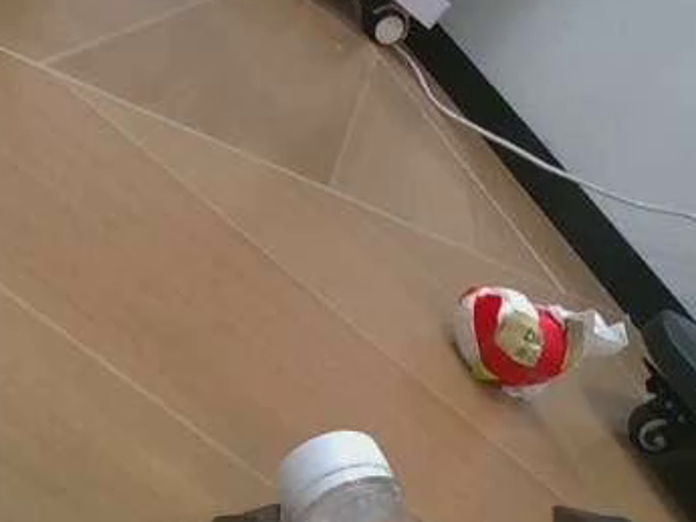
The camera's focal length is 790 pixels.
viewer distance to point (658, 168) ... 1.00 metres
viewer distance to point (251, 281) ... 0.33 metres
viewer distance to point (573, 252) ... 1.03 metres
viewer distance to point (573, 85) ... 1.09 metres
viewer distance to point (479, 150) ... 1.06 metres
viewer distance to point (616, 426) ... 0.58 metres
